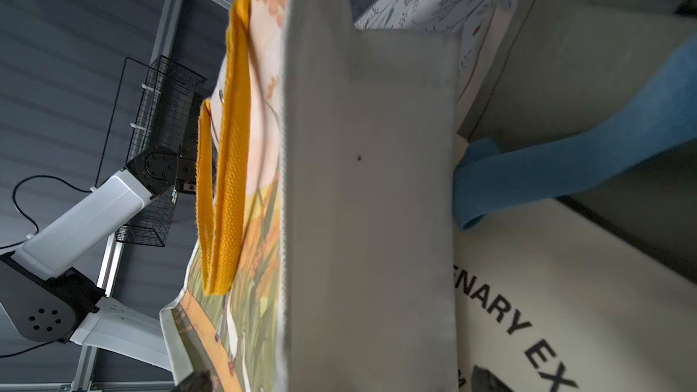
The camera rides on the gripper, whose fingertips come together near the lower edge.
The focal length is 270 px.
What's the fingertip-to-target distance if the target is the lettered bag at [591, 307]? Give it in centimetres.
The gap is 10.7 cm.
How far is the blue strap at [591, 143] in front of your fingers, counting only the gripper's forward direction? Give it in centimetres.
Still 5.0 cm.
Left or right of the claw is the blue strap at [591, 143]?
Going by the photo, right.
